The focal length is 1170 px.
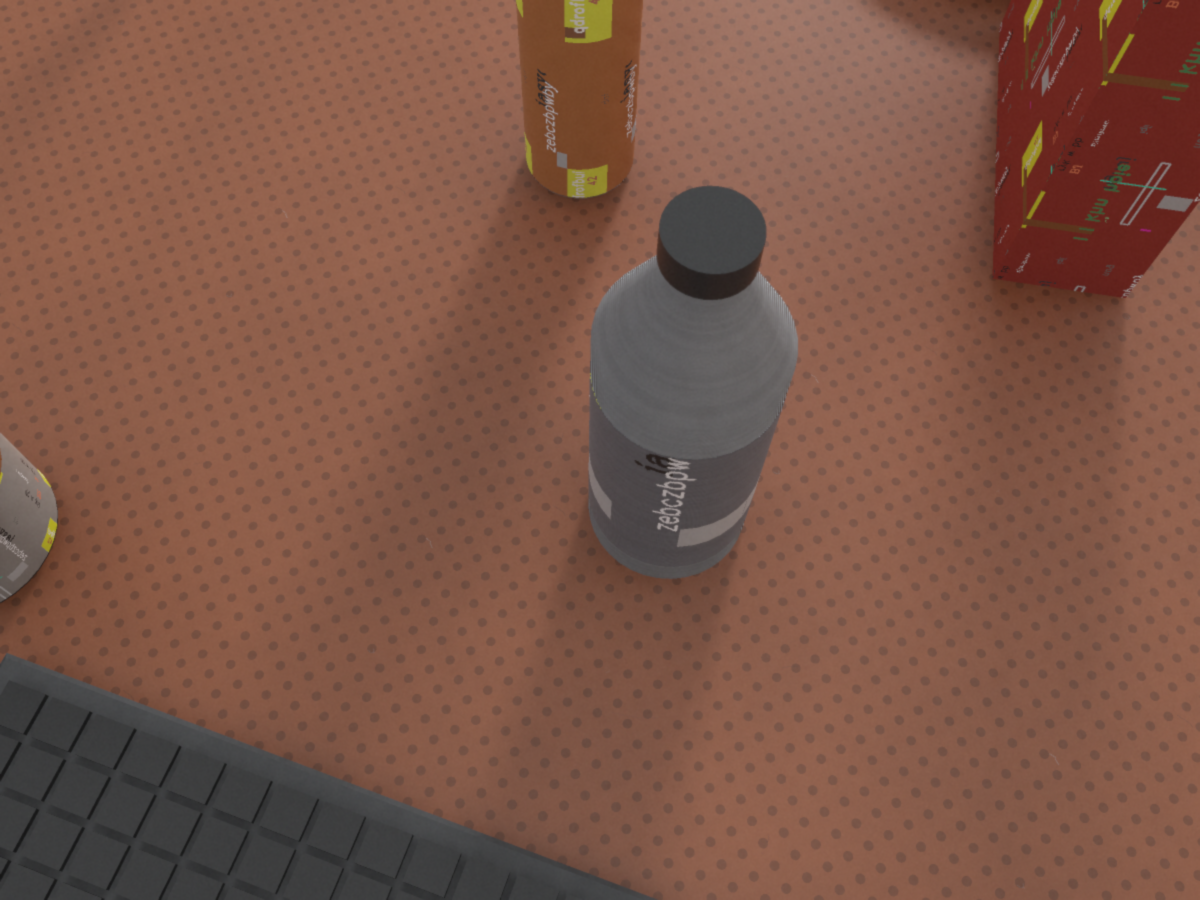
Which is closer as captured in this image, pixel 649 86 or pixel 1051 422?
pixel 1051 422

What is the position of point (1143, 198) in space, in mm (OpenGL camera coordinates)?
(227, 105, -488)

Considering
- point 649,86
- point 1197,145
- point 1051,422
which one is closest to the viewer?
point 1197,145

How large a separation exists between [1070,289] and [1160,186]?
78mm

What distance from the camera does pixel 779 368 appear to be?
365 mm

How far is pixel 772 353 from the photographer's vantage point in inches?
14.17

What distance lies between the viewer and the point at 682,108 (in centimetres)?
59.7

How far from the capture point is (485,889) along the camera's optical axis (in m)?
0.418

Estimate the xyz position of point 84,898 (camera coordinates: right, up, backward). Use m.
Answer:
(-0.183, -0.159, -0.414)

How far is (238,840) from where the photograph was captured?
1.390 ft

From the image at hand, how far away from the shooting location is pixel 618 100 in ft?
1.686

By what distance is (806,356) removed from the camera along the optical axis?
1.753 feet

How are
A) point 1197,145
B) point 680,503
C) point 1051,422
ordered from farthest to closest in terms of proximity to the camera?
point 1051,422 → point 1197,145 → point 680,503

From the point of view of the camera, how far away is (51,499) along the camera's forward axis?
488 mm

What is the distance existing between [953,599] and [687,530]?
12.7 centimetres

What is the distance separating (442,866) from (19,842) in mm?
154

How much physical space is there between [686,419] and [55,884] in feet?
0.928

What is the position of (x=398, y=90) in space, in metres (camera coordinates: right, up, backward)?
(-0.103, 0.184, -0.599)

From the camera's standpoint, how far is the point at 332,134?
586mm

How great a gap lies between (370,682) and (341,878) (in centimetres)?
7.6

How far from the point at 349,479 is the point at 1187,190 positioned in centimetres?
37.0

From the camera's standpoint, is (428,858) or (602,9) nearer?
(428,858)

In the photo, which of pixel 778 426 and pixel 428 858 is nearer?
pixel 428 858
